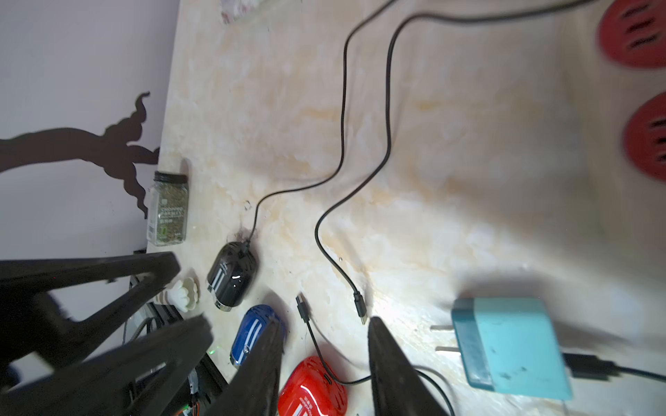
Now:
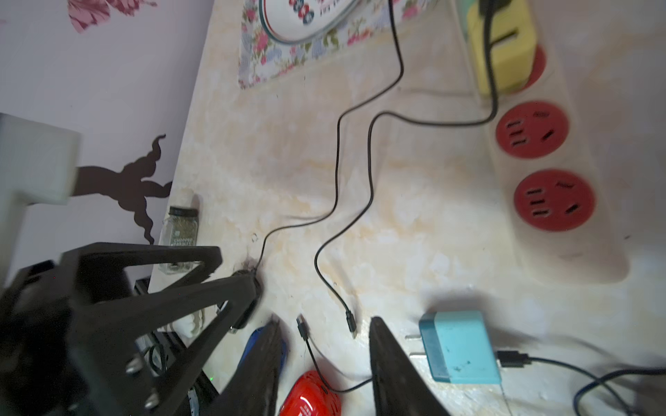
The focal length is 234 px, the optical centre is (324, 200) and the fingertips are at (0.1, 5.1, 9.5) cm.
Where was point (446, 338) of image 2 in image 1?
[492, 335]
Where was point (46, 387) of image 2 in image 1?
out of view
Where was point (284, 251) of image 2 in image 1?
[281, 220]
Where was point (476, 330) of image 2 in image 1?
[538, 326]
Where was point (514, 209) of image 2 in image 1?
[622, 153]
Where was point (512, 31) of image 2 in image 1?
out of view
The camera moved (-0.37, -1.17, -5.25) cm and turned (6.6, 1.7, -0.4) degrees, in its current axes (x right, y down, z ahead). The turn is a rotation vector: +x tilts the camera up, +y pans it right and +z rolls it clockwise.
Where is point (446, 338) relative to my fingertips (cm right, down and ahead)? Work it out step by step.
Same point in image 1: (492, 335)
Lens distortion: small
Corrected for the turn = (492, 335) rotated by (-6.6, -1.7, 0.4) degrees = (493, 371)
Disparity in x = 493 - 446 = 47 px
Pixels from centre = 493 - 324 = 169 px
Depth = (focal length · move right - pixels from centre · move ahead) / disparity = (234 · (-0.37) - 169 · (-5.25)) / 47 = (-86.58 - (-887.25)) / 47 = 800.67 / 47 = 17.0 cm
Right of the camera ≈ 8.9 cm
Down from the camera ≈ 9.4 cm
From the fingertips = (right, down, depth) - fingertips = (8.9, 9.4, 17.0) - (0.1, 5.1, 9.5) = (8.8, 4.3, 7.5) cm
Between the fingers? no
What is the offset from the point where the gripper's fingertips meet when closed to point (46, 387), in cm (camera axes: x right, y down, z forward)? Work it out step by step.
Same point in image 1: out of view, so can't triangulate
Estimated depth ≈ 9.6 cm
Right of the camera ≈ -11.4 cm
Down from the camera ≈ 7.2 cm
From the fingertips = (right, down, depth) - fingertips = (-11.4, 7.2, 9.6) - (0.1, 5.1, 9.5) = (-11.5, 2.1, 0.1) cm
Between the fingers? no
